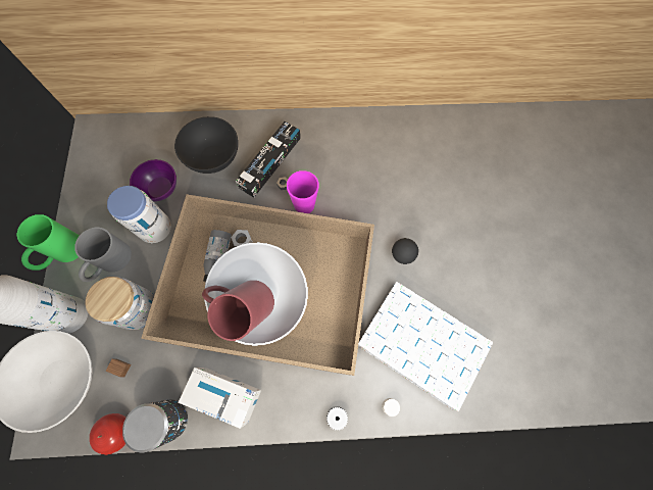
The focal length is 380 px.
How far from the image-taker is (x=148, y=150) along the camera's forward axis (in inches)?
36.10

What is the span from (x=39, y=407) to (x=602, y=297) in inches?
45.91

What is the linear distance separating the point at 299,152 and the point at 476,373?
0.622m

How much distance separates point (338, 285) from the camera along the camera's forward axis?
32.18 inches

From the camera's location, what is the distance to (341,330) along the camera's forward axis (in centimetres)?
78.7

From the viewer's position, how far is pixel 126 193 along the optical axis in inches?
28.46

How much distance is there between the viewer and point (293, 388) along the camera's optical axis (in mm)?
752

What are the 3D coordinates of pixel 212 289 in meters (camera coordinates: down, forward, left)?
(0.081, 0.695, 0.208)

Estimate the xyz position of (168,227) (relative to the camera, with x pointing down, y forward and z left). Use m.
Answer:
(-0.039, 0.836, 0.347)

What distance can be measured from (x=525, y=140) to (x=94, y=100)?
105.5 centimetres

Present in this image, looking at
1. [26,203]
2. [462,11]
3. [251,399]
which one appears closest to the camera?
[251,399]

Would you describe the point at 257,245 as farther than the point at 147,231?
No

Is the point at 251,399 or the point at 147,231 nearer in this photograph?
the point at 251,399

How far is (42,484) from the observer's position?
131.5 centimetres

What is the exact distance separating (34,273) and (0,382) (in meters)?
1.043

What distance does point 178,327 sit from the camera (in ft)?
2.565

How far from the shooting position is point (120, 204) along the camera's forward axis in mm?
715
